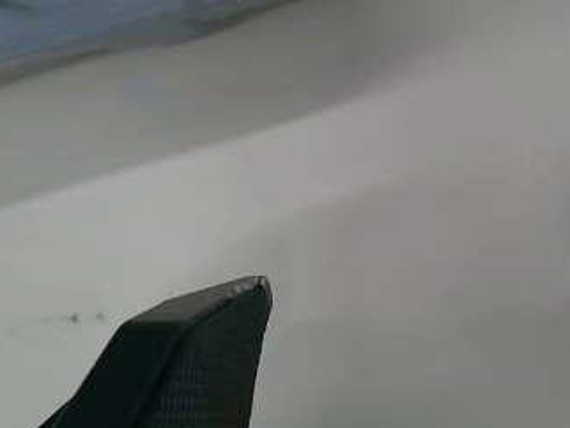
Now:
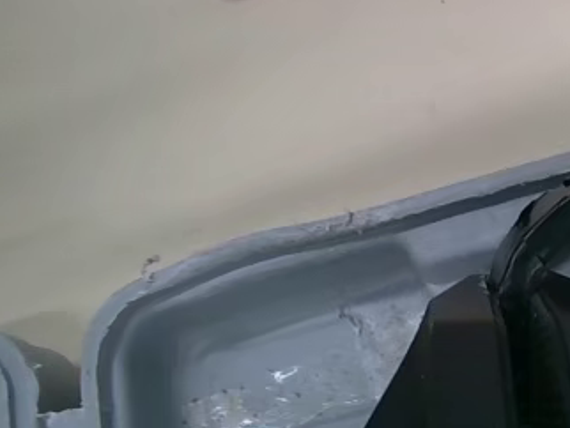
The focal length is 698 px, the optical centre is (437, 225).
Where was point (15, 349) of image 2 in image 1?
out of view
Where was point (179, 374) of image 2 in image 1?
out of view
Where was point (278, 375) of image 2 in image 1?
out of view
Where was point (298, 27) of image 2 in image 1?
out of view
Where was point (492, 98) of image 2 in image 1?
out of view
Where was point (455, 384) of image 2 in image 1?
on the gripper
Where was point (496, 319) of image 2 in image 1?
on the gripper
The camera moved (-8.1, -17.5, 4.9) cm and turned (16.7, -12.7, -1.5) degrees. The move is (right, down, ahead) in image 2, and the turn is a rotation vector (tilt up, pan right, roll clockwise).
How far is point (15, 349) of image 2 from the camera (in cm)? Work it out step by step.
In image 1: out of view, so can't triangulate
Depth by eye ≈ 12.8 cm
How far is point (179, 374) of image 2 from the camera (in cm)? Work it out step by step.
In image 1: out of view, so can't triangulate
Depth by eye ≈ 13.6 cm
